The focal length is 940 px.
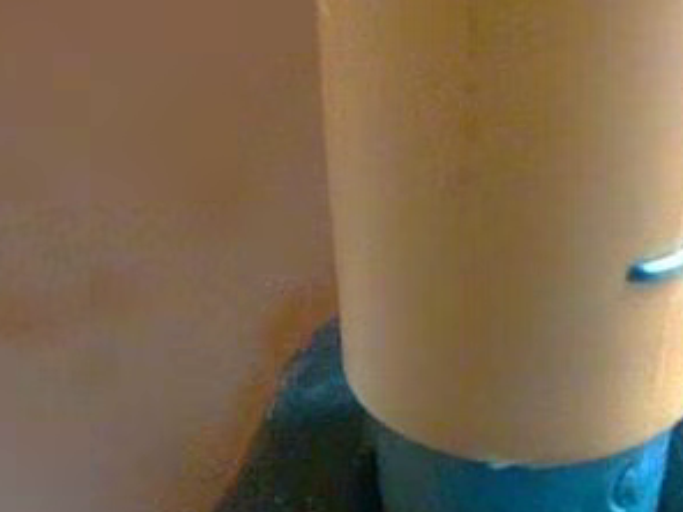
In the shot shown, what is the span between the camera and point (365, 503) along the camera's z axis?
66 millimetres

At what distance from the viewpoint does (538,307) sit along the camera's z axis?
0.177 feet

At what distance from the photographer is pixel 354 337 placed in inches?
2.37

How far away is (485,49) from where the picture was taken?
0.175ft

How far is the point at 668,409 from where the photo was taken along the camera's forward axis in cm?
5.8

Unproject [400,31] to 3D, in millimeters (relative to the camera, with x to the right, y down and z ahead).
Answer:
(3, -13, 55)

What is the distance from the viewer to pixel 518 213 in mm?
54

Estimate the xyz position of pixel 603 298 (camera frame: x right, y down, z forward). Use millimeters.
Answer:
(15, 2, 54)

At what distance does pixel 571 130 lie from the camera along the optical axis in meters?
0.054

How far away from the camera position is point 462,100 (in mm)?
55

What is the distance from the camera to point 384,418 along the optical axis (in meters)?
0.060

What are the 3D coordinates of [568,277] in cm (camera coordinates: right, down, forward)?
(1.3, 0.1, 5.4)
